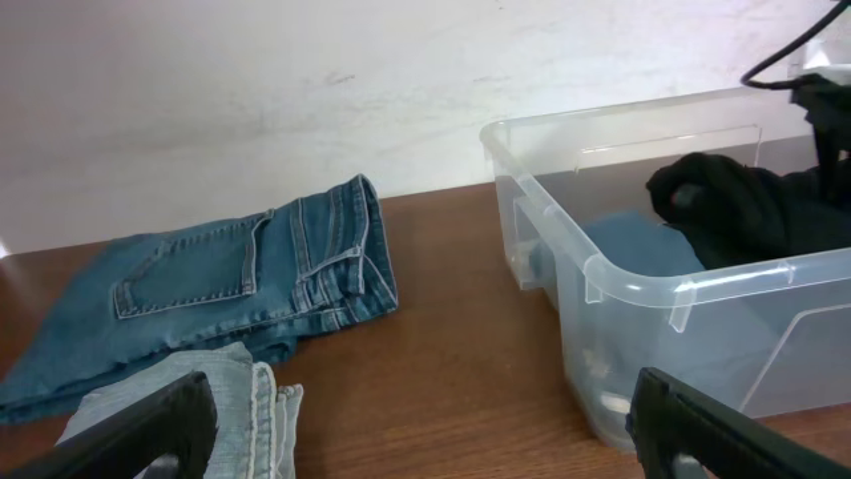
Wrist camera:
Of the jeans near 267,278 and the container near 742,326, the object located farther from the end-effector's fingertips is the jeans.
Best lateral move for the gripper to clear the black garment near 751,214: left.
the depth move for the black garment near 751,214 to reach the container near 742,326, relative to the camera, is closer
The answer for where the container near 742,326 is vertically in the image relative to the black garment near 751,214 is down.
